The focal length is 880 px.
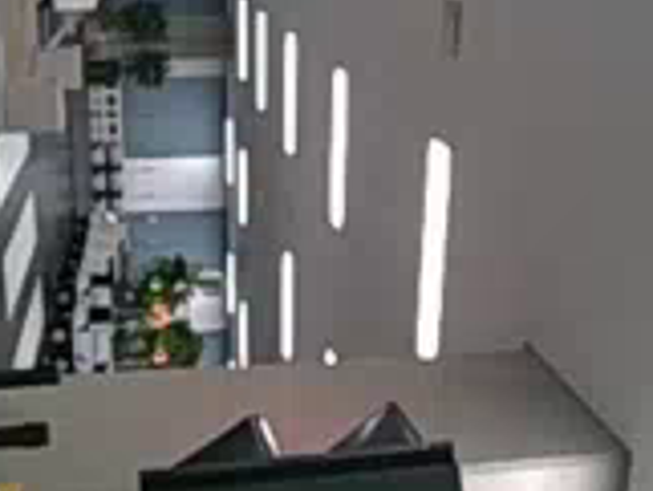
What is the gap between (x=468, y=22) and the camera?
4.06 m

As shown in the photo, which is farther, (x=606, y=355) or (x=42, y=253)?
(x=42, y=253)

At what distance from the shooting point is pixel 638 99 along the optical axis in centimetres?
272.2

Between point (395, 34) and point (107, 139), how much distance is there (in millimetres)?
10099

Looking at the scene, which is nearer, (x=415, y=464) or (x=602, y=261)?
(x=415, y=464)

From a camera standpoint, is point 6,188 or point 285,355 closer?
point 6,188

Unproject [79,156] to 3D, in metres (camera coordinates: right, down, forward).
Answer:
(-3.890, -1.404, 13.596)

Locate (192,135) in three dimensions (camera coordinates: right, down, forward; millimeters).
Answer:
(-2309, -1884, 14961)

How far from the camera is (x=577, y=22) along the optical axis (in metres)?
3.05

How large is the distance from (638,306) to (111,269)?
9127mm

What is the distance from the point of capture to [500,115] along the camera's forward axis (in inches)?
148.23

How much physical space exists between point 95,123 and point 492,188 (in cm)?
1163.3

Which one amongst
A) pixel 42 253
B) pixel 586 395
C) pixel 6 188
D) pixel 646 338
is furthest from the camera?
pixel 42 253

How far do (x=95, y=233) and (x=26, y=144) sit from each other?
439.2 cm

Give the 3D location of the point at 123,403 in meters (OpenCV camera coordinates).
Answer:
(-0.728, 0.565, 3.132)

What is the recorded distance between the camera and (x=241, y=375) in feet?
10.99

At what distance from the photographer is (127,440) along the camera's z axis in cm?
290.7

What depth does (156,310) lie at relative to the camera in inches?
445.81

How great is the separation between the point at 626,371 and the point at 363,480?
1252 mm

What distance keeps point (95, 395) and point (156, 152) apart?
39.752 ft

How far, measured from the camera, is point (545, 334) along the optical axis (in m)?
3.43

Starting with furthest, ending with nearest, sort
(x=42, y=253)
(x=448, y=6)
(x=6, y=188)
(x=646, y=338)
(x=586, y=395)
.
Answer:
(x=42, y=253), (x=6, y=188), (x=448, y=6), (x=586, y=395), (x=646, y=338)

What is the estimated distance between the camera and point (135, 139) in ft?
48.52
